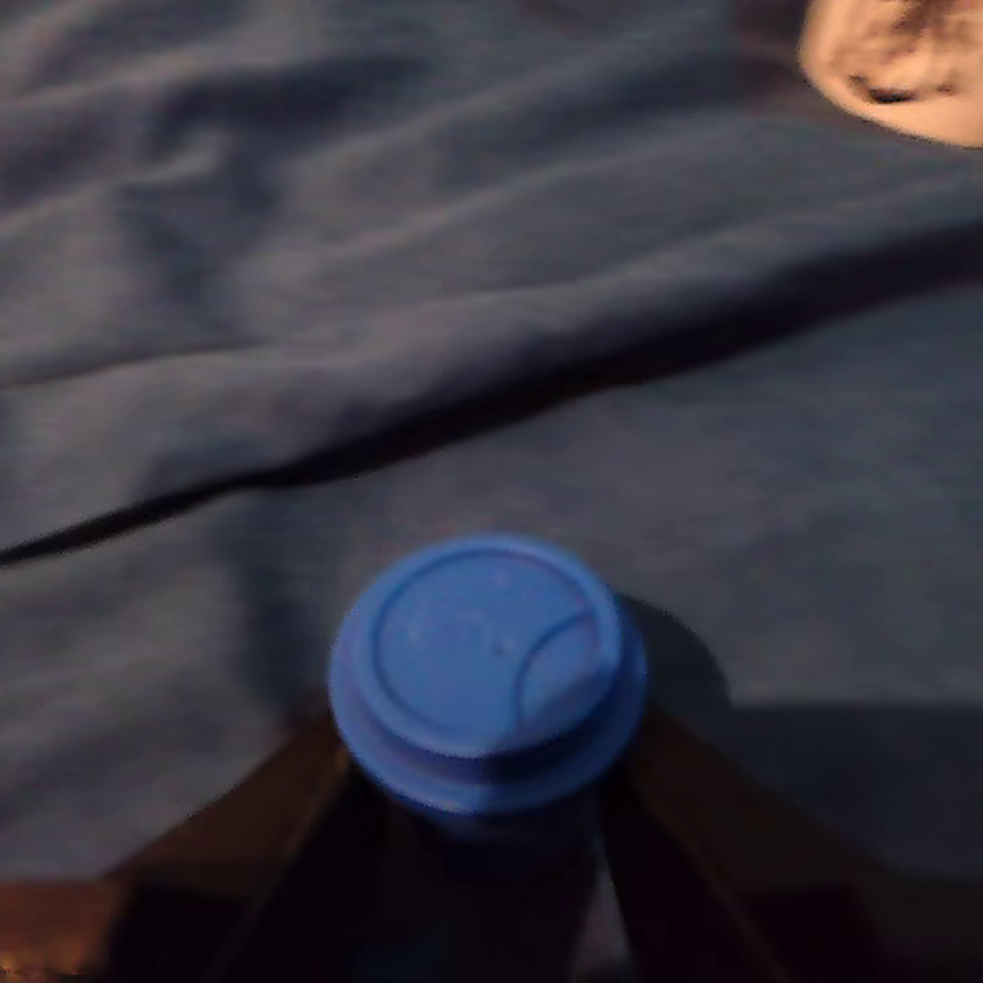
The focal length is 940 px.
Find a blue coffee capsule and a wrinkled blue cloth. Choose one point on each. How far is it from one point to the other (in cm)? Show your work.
Blue coffee capsule: at (489, 659), depth: about 9.9 cm
Wrinkled blue cloth: at (300, 339), depth: about 16.7 cm
Difference in the image plane: about 5.5 cm
Depth difference = 16.7 - 9.9 = 6.8 cm
Distance = sqrt(difference in the image plane^2 + depth difference^2) = sqrt(5.5^2 + 6.8^2) = 8.7 cm
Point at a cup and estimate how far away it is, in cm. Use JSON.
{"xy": [942, 65], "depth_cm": 23.4}
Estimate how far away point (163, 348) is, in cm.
16.5
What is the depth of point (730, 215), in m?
0.211
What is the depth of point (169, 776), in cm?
12.6
